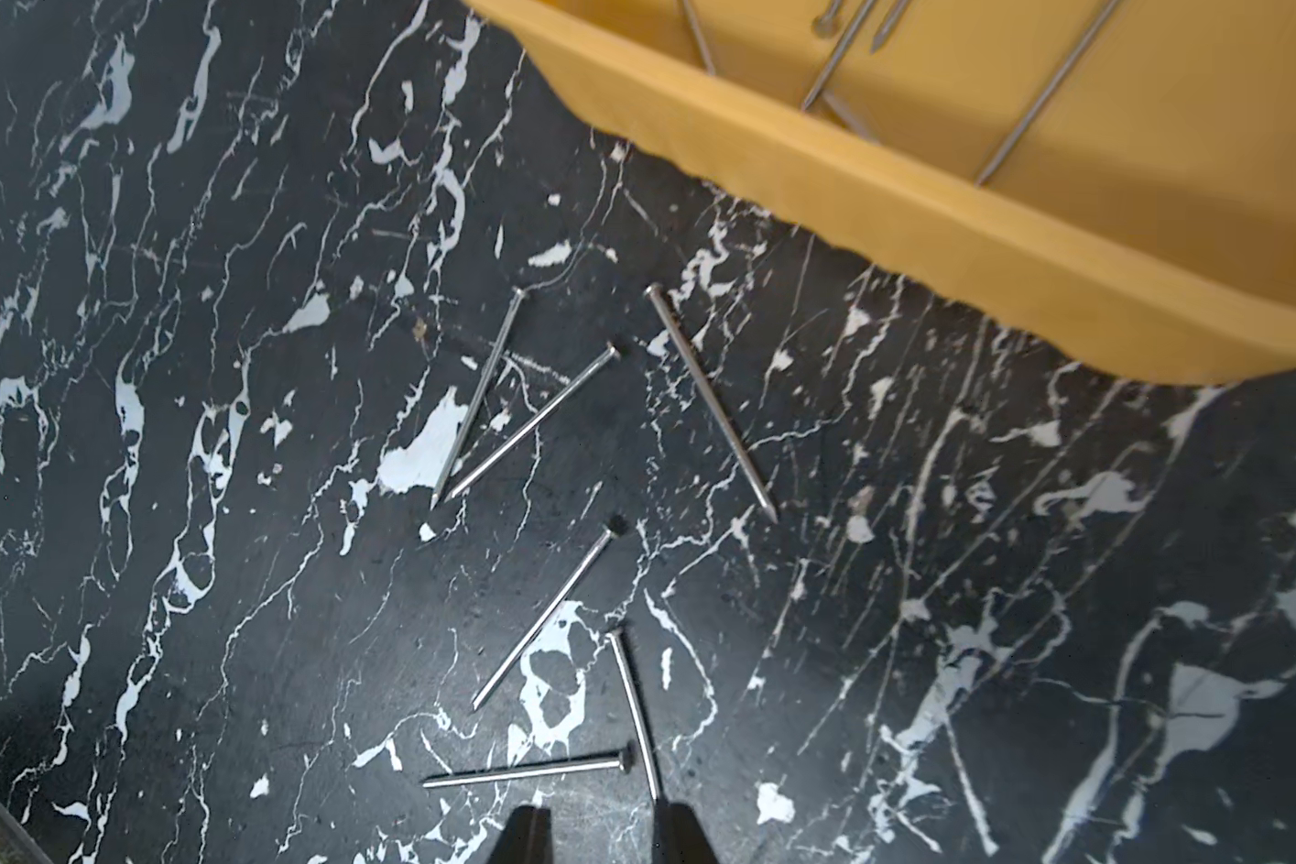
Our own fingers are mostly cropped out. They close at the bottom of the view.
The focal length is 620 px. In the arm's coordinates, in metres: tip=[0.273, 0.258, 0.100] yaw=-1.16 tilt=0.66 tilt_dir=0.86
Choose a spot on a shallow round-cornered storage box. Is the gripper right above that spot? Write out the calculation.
Shallow round-cornered storage box: pixel (1243, 211)
Where the gripper would land: (702, 711)
Offset right in the image ~ 0.128 m
Offset up in the image ~ 0.116 m
Image right, in the arm's axes = (cos(yaw), sin(yaw)) = (cos(-1.16), sin(-1.16)) = (0.399, -0.917)
Image up, in the arm's axes = (-sin(yaw), cos(yaw)) = (0.917, 0.399)
Move = offset right * image right + offset up * image up = 0.128 * (0.399, -0.917) + 0.116 * (0.917, 0.399) = (0.157, -0.071) m
Target = tip + move = (0.273, 0.258) + (0.157, -0.071) = (0.430, 0.187) m
Distance to move = sqrt(0.157**2 + (-0.071)**2) = 0.172 m
Lined up (within 0.02 m)? 0.172 >= 0.02, so no
